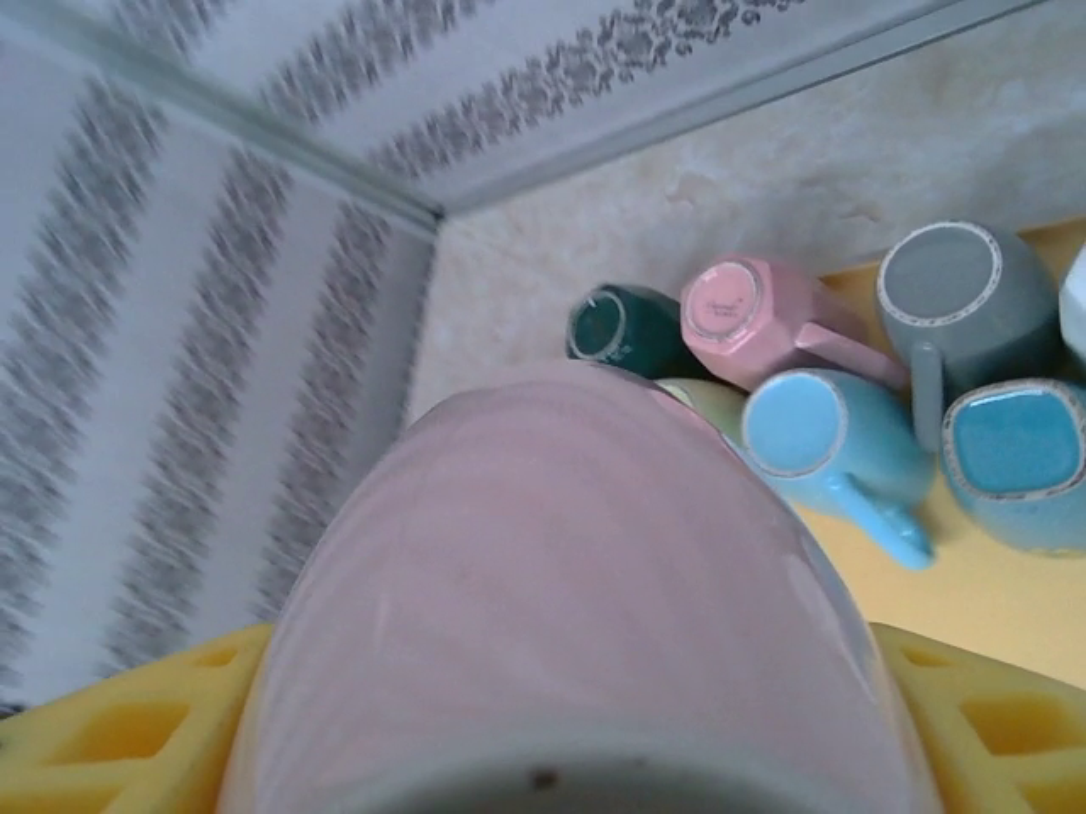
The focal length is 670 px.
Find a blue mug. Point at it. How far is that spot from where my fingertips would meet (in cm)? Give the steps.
Where the fingertips would meet: pixel (547, 666), depth: about 9.3 cm
Blue mug: pixel (827, 436), depth: about 32.6 cm
Forward = object depth - fingertip depth = 32.6 - 9.3 = 23.3 cm
Right of the fingertips: about 13.8 cm
Down from the fingertips: about -2.4 cm
Distance = sqrt(forward^2 + right^2 + down^2) = sqrt(23.3^2 + 13.8^2 + (-2.4)^2) = 27.2 cm
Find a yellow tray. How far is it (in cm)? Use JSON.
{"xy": [993, 601], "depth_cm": 34.8}
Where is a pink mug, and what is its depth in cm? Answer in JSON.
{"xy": [759, 321], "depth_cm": 35.9}
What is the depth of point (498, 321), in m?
0.706
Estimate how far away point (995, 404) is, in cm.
27.8
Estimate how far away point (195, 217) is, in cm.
68.9
